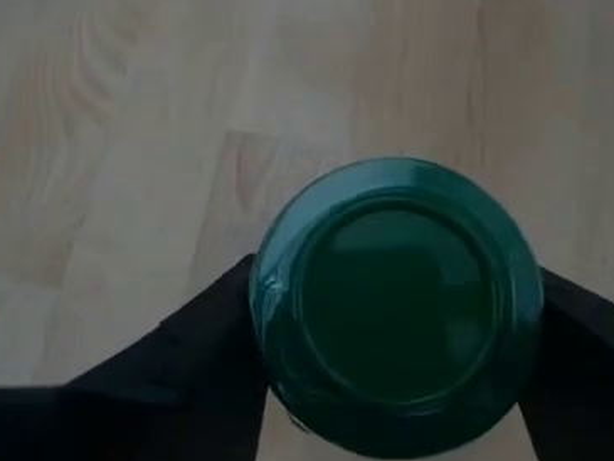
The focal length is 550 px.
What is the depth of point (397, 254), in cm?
8.2
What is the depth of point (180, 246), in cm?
19.1
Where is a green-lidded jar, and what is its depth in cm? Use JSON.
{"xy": [399, 281], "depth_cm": 8.2}
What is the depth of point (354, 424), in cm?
7.9
